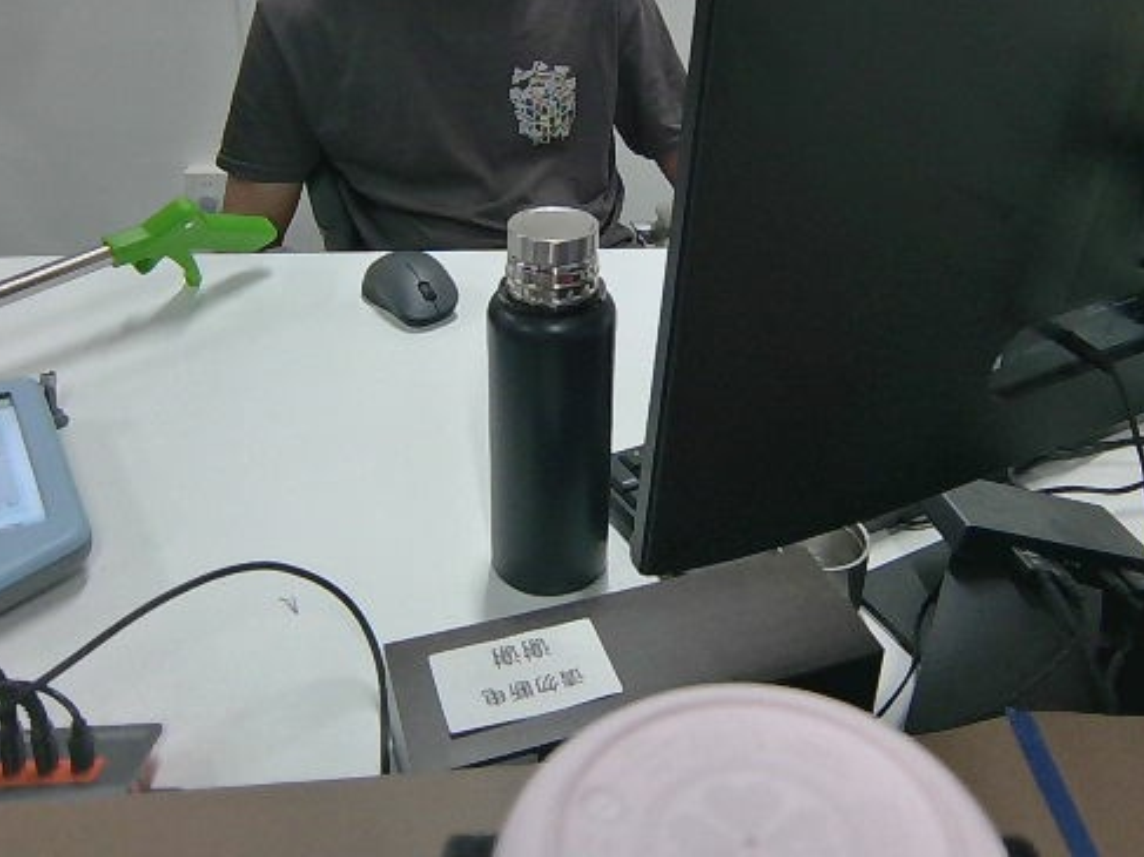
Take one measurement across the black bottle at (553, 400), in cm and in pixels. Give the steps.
Real span ≈ 6.7 cm
Edges: (489, 400), (611, 400)
Span in the image = 611 − 489 = 122 px
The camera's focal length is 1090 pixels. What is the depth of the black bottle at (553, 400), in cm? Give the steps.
Depth = focal length × real span ÷ span in the image = 1090 × 6.7 ÷ 122 = 59.9 cm
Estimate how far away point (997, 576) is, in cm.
60.7
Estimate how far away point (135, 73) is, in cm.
211.0
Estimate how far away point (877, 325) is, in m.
0.448
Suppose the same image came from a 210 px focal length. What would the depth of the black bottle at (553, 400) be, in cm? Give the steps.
Depth = focal length × real span ÷ span in the image = 210 × 6.7 ÷ 122 = 11.5 cm
